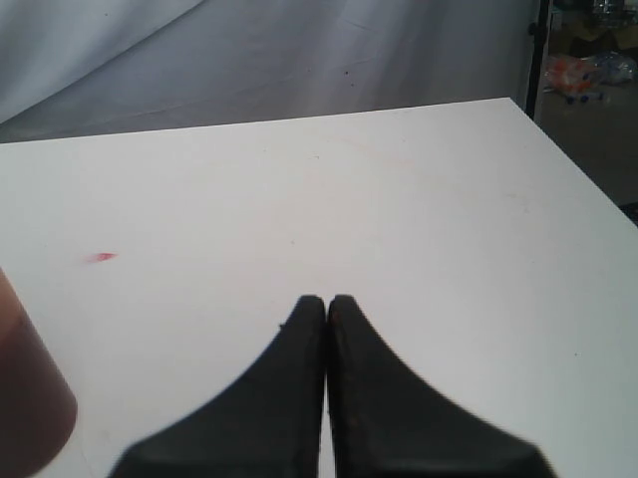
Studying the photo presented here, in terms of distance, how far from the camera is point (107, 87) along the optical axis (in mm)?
1118

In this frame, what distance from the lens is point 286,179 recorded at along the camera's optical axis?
547 millimetres

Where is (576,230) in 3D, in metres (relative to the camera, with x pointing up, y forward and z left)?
(-0.010, 0.434, -0.226)

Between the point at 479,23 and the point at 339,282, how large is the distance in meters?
0.944

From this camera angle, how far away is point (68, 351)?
366mm

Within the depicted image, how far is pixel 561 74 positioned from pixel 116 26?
2187 millimetres

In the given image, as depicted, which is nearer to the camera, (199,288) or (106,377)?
(106,377)

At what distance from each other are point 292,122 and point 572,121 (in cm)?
199.6

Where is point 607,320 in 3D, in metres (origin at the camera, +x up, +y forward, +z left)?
(-0.072, 0.351, -0.204)

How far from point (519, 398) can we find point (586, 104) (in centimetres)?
249.1

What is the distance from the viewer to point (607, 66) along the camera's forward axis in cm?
254.3

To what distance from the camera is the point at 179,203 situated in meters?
0.523

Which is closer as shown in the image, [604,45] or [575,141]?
[575,141]

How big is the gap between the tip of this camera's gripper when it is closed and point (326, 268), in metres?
0.300

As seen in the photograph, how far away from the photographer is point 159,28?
1059 millimetres

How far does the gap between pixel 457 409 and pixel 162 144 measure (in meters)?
0.633

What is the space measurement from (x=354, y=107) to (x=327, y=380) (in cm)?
113.0

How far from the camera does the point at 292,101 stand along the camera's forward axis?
3.848 ft

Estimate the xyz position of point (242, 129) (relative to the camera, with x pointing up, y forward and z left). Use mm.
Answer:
(121, 668, 103)

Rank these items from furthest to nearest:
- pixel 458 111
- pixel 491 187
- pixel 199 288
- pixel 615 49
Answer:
pixel 615 49 > pixel 458 111 > pixel 491 187 > pixel 199 288

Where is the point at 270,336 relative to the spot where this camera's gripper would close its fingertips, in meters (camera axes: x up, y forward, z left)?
(-0.053, 0.242, 0.037)

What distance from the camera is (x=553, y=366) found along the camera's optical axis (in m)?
0.323

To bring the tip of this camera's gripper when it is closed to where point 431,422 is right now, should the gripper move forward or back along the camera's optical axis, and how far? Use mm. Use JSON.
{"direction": "back", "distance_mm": 57}

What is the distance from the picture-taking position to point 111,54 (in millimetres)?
1081

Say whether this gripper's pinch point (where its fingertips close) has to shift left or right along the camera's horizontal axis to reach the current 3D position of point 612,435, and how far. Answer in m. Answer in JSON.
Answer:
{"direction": "right", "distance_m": 0.166}

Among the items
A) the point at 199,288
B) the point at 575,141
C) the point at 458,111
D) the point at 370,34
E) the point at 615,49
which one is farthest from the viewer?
the point at 615,49

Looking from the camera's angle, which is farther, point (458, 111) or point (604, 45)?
point (604, 45)
